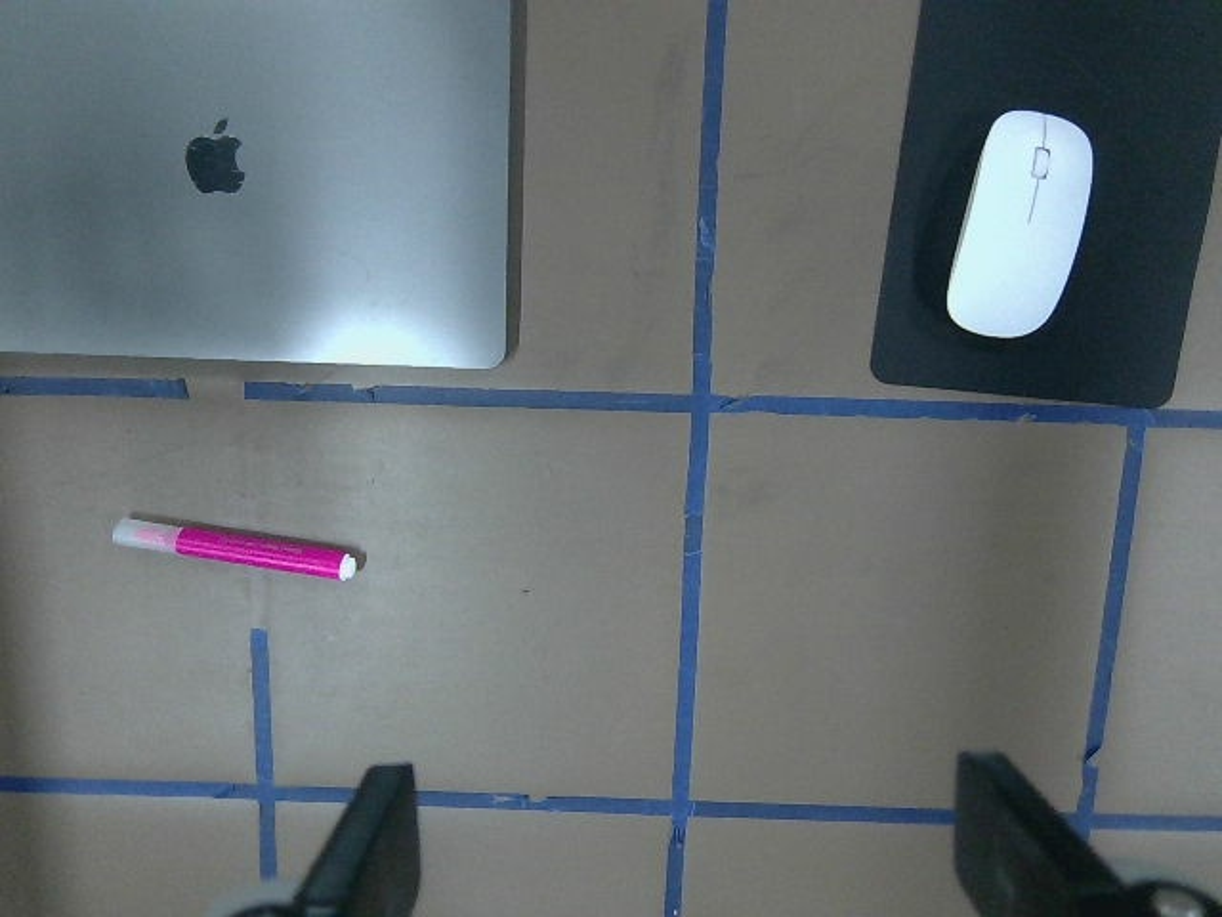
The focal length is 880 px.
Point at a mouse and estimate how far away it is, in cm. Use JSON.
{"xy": [1024, 222], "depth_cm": 44.1}
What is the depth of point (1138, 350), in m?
0.47
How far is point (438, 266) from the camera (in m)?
0.46
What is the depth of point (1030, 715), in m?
0.51
